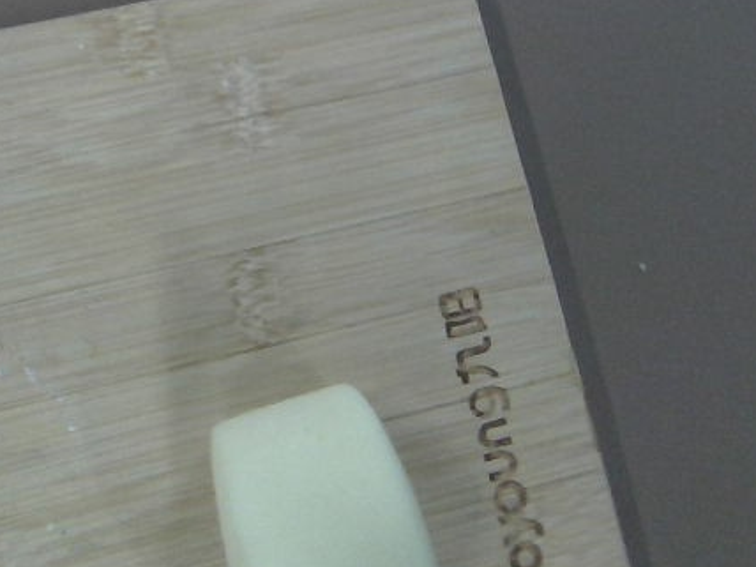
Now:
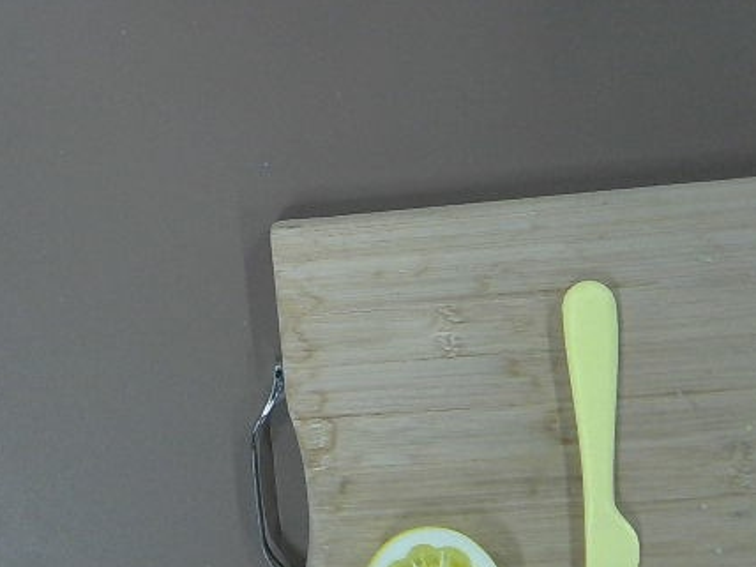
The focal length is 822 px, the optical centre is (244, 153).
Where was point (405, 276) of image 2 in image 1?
out of view
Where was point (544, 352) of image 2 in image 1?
out of view
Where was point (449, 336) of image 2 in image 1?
out of view
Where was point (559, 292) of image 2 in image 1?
out of view
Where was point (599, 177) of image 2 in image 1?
out of view
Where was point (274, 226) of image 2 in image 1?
out of view
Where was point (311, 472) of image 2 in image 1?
out of view
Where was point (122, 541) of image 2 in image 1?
out of view
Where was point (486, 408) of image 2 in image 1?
out of view
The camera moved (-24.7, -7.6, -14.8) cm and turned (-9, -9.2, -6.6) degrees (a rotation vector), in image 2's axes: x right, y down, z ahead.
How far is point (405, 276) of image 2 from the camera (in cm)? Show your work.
Same point in image 1: out of view, so can't triangulate
Depth ~ 35.4 cm
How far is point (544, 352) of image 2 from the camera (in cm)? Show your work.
Same point in image 1: out of view, so can't triangulate
Depth ~ 35.0 cm
